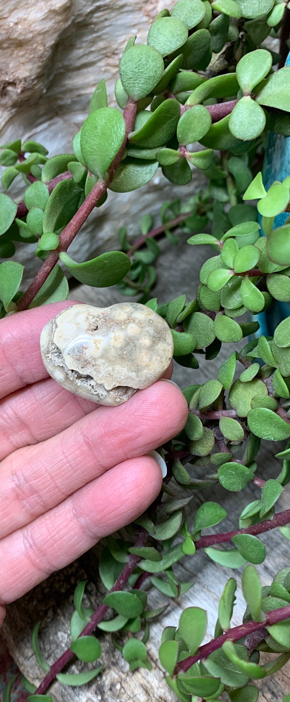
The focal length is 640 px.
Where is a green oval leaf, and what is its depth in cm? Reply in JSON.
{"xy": [102, 138], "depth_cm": 16.4}
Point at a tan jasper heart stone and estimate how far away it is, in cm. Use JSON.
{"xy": [106, 350], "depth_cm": 17.5}
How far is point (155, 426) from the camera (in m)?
0.18
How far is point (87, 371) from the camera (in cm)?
17.7
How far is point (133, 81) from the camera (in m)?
0.17
